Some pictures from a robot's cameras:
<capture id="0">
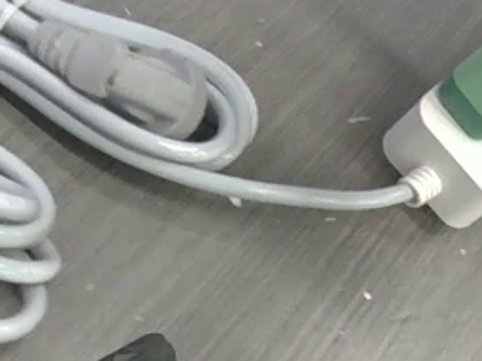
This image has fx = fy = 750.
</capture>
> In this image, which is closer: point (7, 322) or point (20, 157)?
point (7, 322)
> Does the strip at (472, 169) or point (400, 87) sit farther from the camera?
point (400, 87)
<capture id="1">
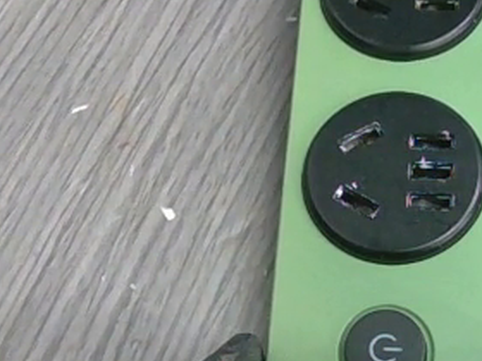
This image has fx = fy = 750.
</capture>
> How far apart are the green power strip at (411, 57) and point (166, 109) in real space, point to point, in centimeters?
6.3
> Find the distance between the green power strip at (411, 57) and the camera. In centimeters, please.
15.3
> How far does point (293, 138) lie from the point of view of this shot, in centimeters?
15.4
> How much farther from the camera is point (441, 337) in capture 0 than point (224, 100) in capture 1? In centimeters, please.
9.2
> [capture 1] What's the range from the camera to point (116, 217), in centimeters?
17.7
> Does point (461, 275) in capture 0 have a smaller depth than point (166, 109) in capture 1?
No.
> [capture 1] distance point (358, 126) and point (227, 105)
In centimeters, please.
4.8
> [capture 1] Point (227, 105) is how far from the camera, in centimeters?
18.8
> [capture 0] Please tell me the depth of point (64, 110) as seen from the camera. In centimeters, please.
26.5
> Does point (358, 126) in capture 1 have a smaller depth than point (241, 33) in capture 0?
Yes.
